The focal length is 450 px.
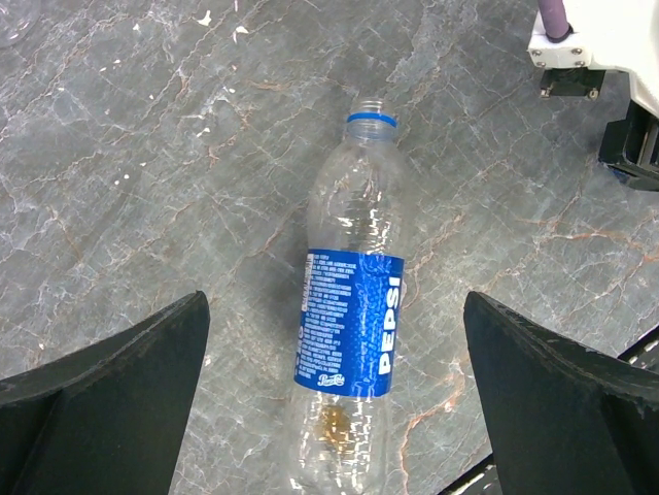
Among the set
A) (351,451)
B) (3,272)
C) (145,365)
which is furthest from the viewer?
(3,272)

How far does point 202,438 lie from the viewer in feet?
0.945

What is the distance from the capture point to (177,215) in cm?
29.4

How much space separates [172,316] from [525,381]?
0.090 m

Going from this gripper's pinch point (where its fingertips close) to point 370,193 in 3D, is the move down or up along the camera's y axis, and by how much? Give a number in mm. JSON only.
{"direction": "up", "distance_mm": 50}

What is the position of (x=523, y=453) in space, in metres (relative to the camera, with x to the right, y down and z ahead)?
(0.045, 0.048, 0.101)

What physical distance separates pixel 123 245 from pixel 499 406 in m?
0.255

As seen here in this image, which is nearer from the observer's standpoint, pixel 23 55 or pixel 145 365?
pixel 145 365

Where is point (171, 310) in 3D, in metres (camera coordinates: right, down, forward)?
(-0.045, 0.018, 0.127)

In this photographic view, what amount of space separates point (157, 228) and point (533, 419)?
257 mm

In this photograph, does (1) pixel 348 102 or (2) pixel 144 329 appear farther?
(1) pixel 348 102

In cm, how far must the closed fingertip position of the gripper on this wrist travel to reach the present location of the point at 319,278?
9.3

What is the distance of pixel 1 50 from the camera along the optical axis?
0.968ft

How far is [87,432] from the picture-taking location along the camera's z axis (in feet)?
0.257

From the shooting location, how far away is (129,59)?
297 millimetres

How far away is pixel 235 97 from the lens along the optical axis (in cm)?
29.8

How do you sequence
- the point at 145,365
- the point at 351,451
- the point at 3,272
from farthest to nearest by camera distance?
1. the point at 3,272
2. the point at 351,451
3. the point at 145,365

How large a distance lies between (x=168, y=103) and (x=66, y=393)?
0.261 m

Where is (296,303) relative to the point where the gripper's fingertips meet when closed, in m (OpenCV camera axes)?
(-0.024, 0.018, 0.144)

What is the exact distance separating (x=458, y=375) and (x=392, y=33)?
23.6 cm

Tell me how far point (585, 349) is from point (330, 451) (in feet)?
0.571

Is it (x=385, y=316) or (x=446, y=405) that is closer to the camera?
(x=385, y=316)

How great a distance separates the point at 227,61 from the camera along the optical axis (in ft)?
0.981

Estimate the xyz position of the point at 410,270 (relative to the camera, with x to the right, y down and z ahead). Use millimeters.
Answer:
(54, 15, 296)

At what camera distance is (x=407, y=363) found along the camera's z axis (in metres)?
0.294

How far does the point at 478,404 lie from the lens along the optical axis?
29.4cm

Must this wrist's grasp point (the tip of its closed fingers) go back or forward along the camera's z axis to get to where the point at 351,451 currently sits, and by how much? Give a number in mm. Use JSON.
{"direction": "forward", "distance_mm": 87}
